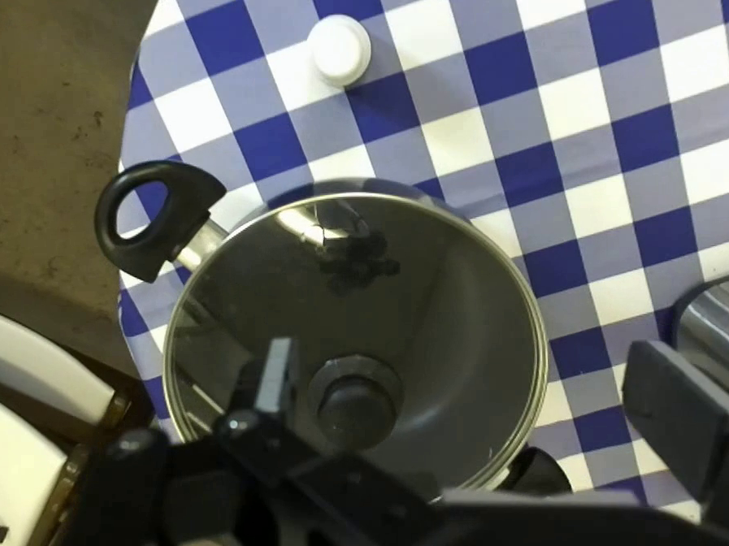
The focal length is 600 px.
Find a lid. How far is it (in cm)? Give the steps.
Position in the image: (358, 273)
Endpoints: (180, 297), (546, 364)
Size in the image = √((546 − 180)² + (364 − 297)²) = 372 px
Actual size ≈ 24.1 cm
Distance from the camera = focal length × actual size / size in the image = 600 × 24.1 / 372 = 38.9 cm
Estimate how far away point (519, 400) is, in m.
0.400
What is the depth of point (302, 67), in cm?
43.5
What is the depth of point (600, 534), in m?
0.090
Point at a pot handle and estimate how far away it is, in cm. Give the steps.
Position in the image: (138, 253)
Endpoints: (114, 177), (188, 241)
Size in the image = √((188 − 114)² + (241 − 177)²) = 98 px
Actual size ≈ 5.6 cm
Distance from the camera = focal length × actual size / size in the image = 600 × 5.6 / 98 = 34.3 cm
